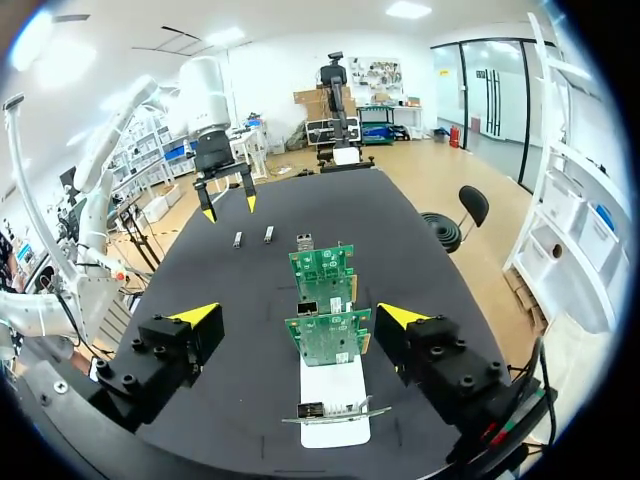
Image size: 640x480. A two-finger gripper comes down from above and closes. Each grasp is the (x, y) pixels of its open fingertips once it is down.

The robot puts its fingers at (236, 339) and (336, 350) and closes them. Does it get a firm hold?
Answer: No

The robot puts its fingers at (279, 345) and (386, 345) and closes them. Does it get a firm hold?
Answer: No

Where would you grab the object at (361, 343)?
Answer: [[280, 324], [380, 326]]

